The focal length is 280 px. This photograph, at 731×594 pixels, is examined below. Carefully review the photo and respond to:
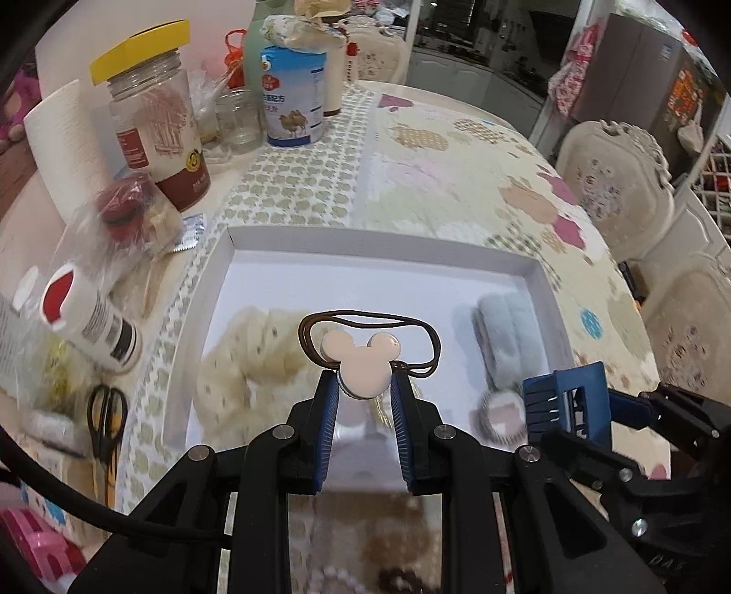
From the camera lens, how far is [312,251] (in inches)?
10.72

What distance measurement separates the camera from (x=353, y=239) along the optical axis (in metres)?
0.263

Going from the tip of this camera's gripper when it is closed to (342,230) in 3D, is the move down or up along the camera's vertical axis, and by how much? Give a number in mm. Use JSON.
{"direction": "up", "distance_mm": 106}

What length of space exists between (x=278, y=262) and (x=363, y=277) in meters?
0.086

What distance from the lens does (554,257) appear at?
0.325 m

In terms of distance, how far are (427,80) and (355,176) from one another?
118.61 inches

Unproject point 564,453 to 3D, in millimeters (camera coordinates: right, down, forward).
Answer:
(90, 66, 91)

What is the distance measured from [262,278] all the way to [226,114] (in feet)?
1.011

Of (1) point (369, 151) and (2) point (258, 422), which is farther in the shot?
(1) point (369, 151)

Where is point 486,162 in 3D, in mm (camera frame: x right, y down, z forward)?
(223, -265, 434)

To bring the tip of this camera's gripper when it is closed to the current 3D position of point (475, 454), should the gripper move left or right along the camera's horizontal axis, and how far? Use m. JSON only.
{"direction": "right", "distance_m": 0.031}

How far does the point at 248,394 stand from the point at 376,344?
106 mm

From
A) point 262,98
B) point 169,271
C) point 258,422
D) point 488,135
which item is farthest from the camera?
point 488,135

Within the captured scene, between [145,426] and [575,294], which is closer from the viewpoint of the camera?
[145,426]

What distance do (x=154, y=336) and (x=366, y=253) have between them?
0.742 ft

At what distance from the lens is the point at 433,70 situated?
212.8cm

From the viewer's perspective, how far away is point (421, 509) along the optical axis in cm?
16.7

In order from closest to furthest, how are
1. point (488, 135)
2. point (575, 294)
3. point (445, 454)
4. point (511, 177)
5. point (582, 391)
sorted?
1. point (445, 454)
2. point (582, 391)
3. point (575, 294)
4. point (511, 177)
5. point (488, 135)

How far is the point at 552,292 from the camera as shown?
9.72 inches

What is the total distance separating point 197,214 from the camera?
301 millimetres

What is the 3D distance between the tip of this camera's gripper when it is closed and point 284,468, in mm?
67

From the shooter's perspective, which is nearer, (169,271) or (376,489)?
(376,489)

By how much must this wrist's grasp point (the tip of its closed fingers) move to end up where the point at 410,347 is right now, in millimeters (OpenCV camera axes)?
(38, -1, 103)

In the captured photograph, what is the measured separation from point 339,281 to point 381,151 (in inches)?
10.70

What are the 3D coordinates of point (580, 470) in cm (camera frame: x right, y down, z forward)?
(9.3, 7.1, 7.9)

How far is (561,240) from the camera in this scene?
1.147 feet

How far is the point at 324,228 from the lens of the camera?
25.3 centimetres
